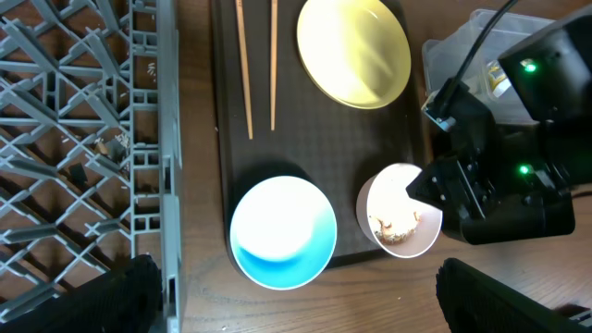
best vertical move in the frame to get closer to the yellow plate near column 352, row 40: up
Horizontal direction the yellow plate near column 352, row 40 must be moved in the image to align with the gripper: left.
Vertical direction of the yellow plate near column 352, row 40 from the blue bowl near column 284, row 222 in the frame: up
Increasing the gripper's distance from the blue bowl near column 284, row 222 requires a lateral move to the right.
